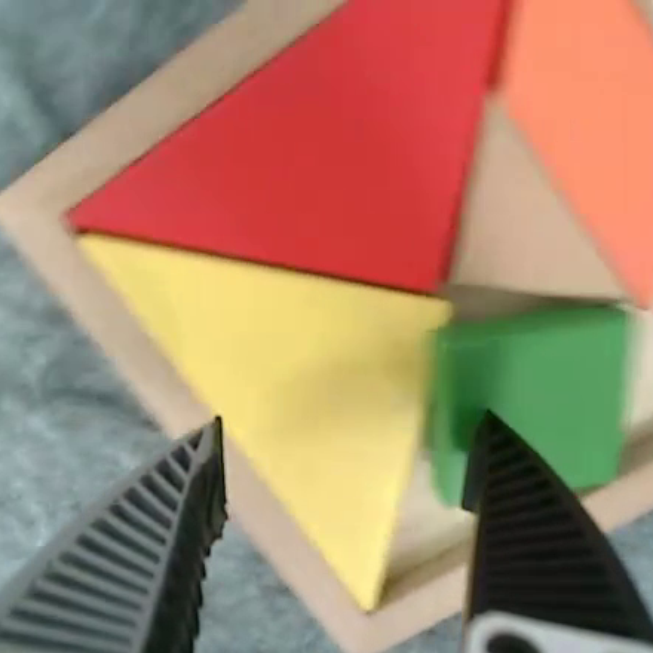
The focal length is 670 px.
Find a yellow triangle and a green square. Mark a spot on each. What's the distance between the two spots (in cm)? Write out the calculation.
Yellow triangle: at (310, 364), depth: about 12.1 cm
Green square: at (548, 370), depth: about 11.7 cm
Difference across the image: about 4.1 cm
Depth difference = 12.1 - 11.7 = 0.4 cm
Distance = sqrt(difference across the image^2 + depth difference^2) = sqrt(4.1^2 + 0.4^2) = 4.1 cm
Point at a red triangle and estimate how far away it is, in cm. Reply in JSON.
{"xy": [327, 166], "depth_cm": 10.8}
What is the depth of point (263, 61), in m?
0.10
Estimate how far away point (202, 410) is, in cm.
12.3
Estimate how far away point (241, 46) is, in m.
0.10
